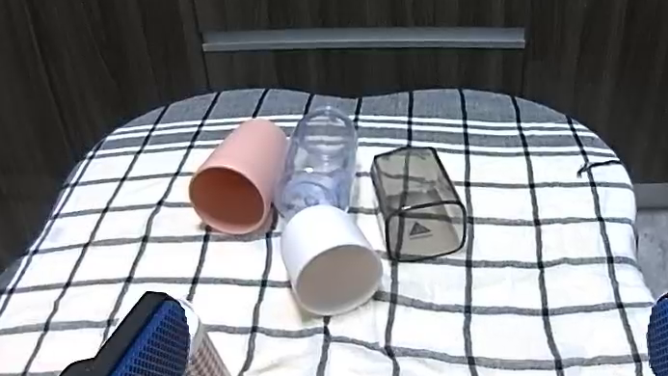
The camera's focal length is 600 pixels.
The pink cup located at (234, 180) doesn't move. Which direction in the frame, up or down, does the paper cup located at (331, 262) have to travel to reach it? up
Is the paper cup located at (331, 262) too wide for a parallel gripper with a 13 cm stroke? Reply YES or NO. NO
